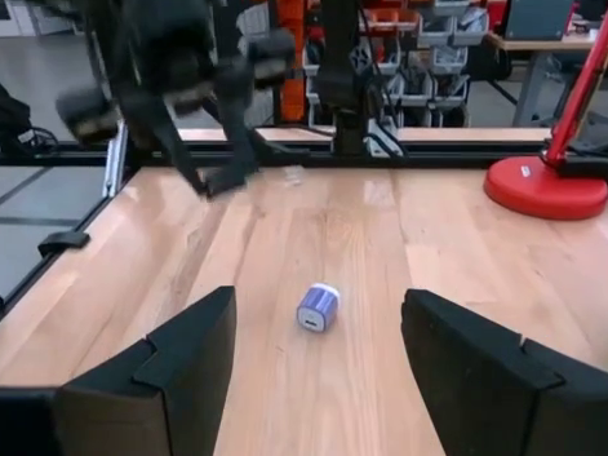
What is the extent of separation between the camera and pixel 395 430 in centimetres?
31.6

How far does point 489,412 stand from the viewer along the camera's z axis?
0.071 m

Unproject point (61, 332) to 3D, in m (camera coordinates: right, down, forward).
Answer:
(-0.237, 0.102, 0.387)

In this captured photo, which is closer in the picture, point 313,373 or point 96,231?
point 313,373

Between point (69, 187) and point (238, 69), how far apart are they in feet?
8.322

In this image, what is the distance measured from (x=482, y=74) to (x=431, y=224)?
3.432 m

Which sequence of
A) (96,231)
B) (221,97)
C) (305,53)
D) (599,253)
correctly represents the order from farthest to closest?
1. (305,53)
2. (96,231)
3. (599,253)
4. (221,97)

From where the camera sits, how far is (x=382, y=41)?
6.869 ft

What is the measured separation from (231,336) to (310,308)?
0.938 ft

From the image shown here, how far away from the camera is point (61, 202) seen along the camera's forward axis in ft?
7.539

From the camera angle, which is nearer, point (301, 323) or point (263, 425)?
point (263, 425)

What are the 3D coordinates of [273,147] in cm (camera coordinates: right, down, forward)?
(-5.2, -13.1, 68.1)

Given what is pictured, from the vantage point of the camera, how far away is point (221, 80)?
0.310m

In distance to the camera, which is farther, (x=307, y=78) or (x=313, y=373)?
(x=307, y=78)

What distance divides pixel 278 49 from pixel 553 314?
346 mm

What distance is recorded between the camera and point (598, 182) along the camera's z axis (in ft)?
1.867

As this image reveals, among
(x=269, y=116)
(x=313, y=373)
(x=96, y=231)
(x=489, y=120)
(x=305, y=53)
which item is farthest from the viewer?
(x=489, y=120)

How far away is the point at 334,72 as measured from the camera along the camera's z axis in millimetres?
601

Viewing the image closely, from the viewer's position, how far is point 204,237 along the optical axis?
52.3 centimetres

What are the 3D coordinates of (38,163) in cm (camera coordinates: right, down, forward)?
(-48.0, -11.6, 71.7)

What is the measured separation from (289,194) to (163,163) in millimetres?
244

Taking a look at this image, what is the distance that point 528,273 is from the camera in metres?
0.456

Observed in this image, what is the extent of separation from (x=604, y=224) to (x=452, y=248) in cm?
20.4
